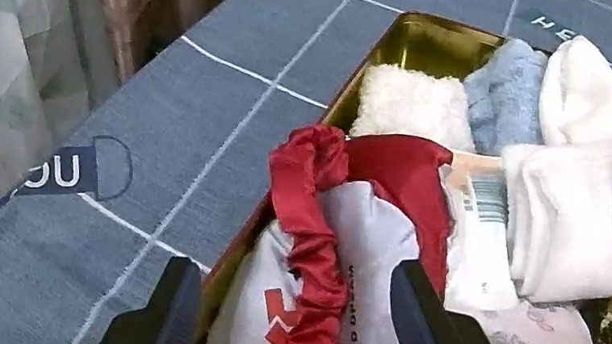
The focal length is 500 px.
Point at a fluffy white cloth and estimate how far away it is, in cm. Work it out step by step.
Location: (412, 104)
Edge pixels: (359, 98), (468, 114)
Size in the image = √((468 − 359)² + (114 − 98)²) = 110 px
True size ≈ 5.6 cm
Depth = focal length × true size ÷ size in the image = 500 × 5.6 ÷ 110 = 25.5 cm
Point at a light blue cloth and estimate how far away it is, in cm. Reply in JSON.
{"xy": [505, 96], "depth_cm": 23.2}
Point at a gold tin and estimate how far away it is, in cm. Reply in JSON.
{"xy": [433, 44], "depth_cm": 28.7}
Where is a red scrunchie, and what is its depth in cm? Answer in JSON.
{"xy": [312, 225], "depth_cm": 16.9}
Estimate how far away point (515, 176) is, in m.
0.18
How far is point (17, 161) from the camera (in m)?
0.58
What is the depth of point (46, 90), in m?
0.66
